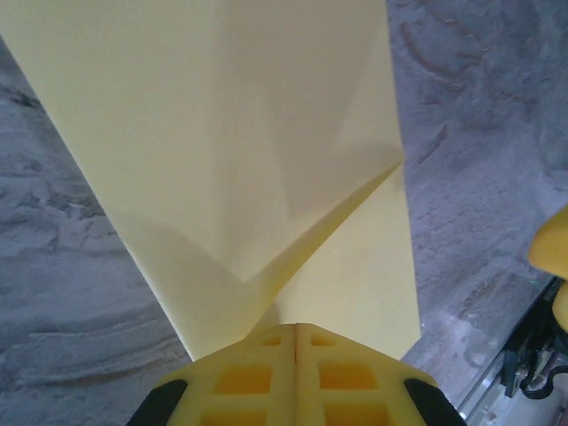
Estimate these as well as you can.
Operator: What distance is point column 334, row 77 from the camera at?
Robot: Somewhere near 9.9cm.
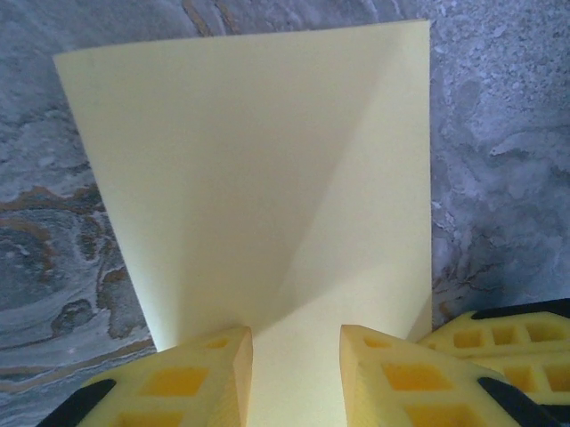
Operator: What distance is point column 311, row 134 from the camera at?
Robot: Somewhere near 9.2cm.
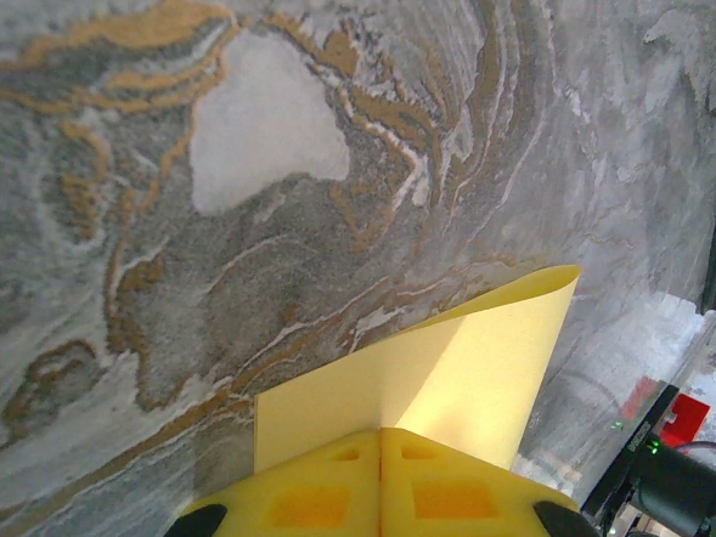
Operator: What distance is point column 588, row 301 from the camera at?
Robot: Somewhere near 16.2cm.
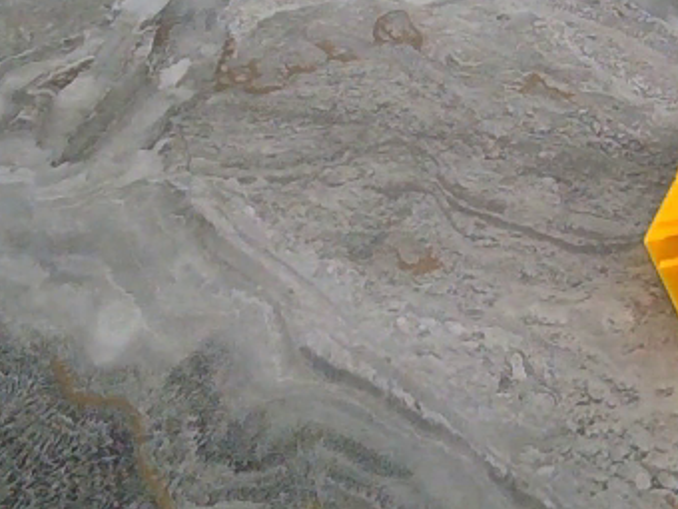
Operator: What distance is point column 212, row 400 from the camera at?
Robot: Somewhere near 15.8cm.
